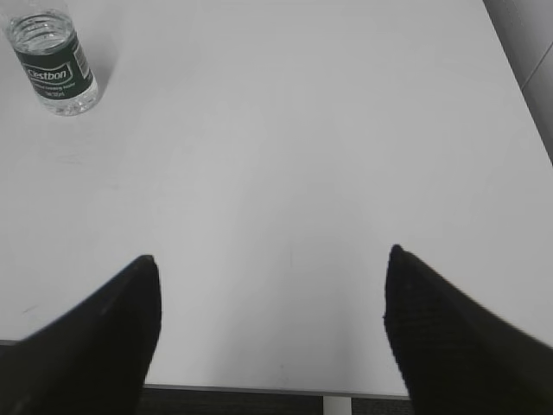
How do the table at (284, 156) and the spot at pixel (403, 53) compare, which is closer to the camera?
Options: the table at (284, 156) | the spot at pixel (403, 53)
the table at (284, 156)
